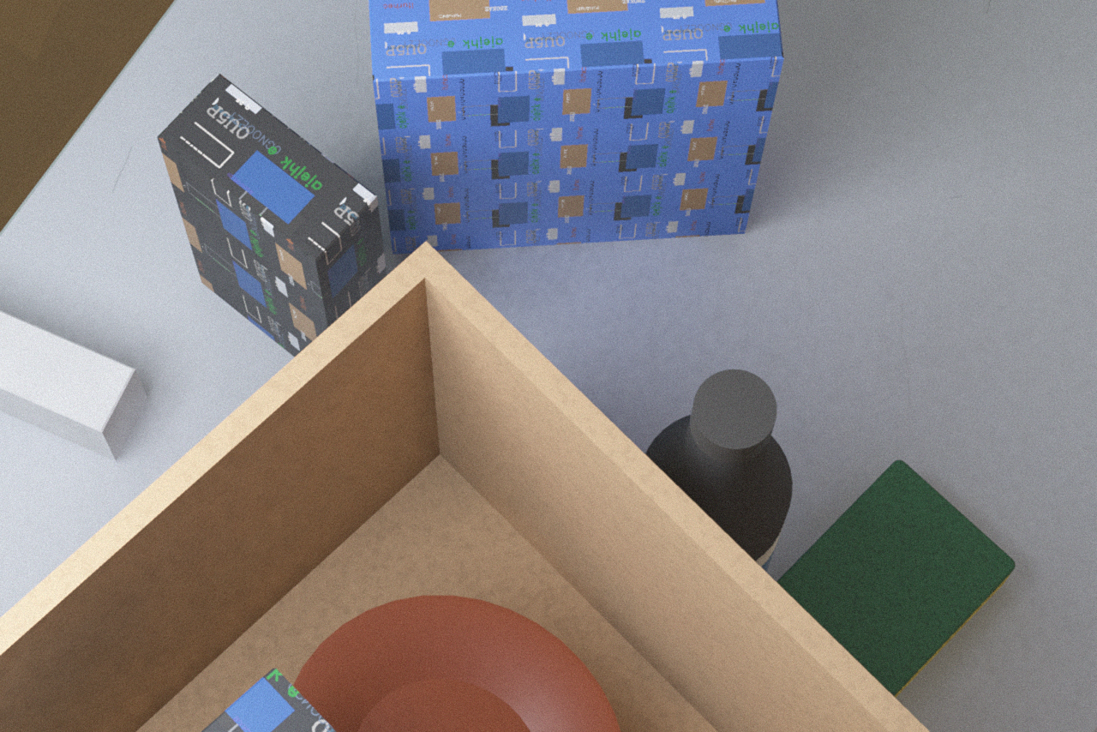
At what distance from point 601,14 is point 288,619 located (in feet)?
0.987

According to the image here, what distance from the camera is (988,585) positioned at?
112.5cm

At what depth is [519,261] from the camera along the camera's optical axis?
3.936 ft

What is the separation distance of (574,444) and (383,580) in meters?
0.210

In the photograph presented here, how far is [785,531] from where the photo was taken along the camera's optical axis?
115.9 cm

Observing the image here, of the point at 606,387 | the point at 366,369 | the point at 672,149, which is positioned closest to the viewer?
the point at 366,369

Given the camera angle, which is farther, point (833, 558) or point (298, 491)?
point (833, 558)

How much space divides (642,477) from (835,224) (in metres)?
0.307

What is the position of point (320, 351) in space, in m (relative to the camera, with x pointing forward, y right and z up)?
(0.951, -0.082, 0.005)

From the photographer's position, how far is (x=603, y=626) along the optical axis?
1.141m

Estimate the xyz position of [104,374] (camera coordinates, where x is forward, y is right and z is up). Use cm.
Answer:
(113.3, -19.2, -0.4)

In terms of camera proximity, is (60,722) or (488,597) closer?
(60,722)

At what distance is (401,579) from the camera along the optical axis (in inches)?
45.15

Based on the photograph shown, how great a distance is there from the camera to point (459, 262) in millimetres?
1199

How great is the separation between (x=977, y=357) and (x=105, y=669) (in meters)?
0.420

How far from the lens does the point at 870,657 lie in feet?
3.655

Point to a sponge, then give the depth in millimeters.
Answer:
(897, 576), 1126 millimeters

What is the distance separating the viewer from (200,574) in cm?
102.4
